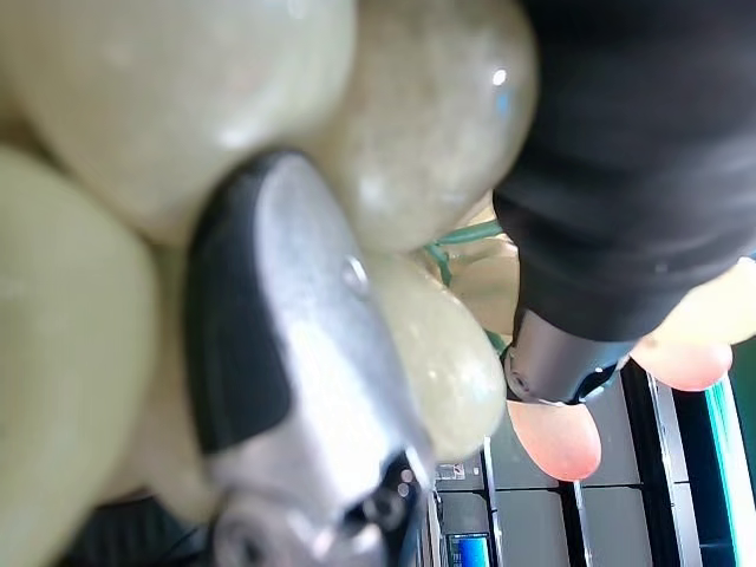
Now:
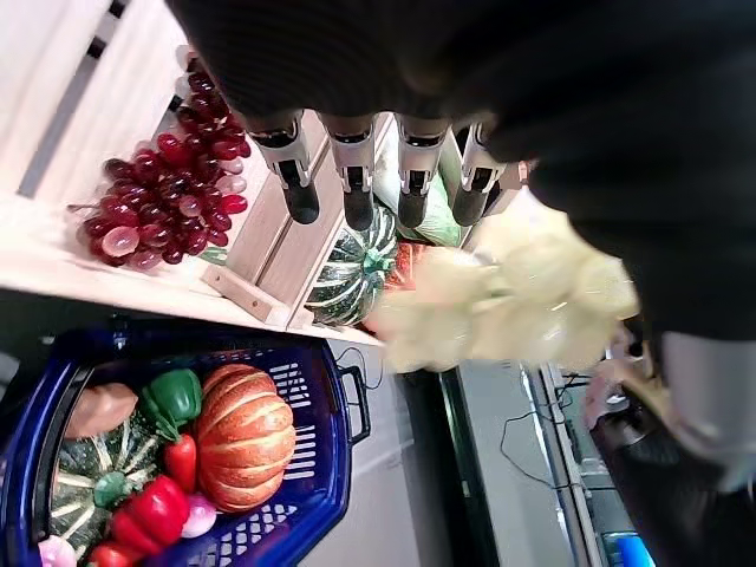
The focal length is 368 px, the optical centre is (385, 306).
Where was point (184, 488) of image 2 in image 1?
out of view
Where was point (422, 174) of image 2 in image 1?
moved
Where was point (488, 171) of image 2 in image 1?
moved
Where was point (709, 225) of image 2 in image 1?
on the gripper
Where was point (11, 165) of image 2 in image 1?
out of view
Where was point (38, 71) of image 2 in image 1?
out of view
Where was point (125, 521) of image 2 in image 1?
out of view
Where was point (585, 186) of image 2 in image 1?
on the gripper
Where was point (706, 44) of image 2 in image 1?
on the gripper
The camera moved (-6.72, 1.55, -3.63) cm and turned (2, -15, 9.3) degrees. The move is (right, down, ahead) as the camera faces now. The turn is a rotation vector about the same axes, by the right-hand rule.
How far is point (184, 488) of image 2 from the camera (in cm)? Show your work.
Same point in image 1: out of view, so can't triangulate
Depth: about 53.1 cm
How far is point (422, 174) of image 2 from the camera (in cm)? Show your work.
Same point in image 1: it moved, so can't triangulate
Depth: about 14.9 cm
